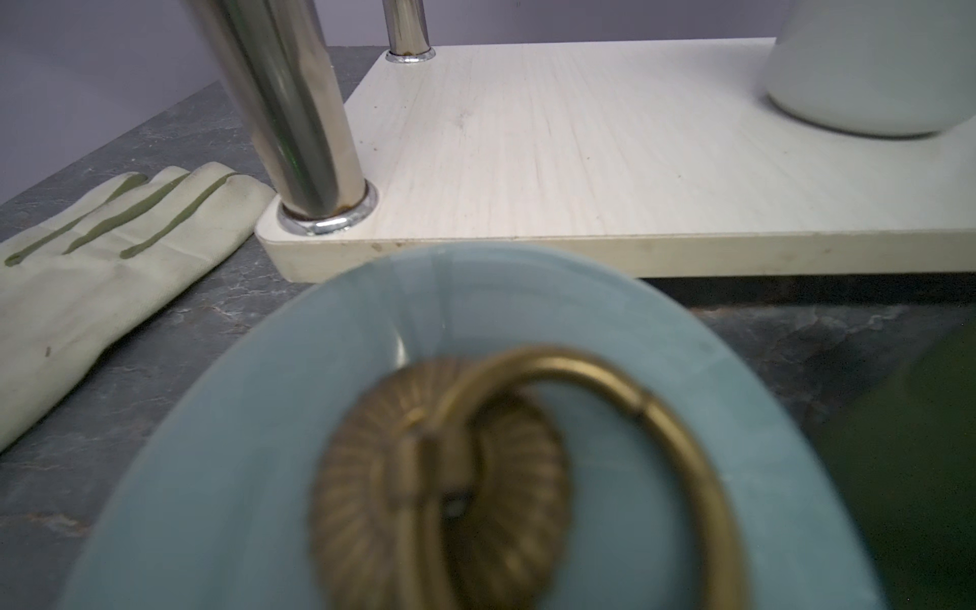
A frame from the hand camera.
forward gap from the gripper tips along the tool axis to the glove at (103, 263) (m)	0.102
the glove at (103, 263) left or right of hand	left
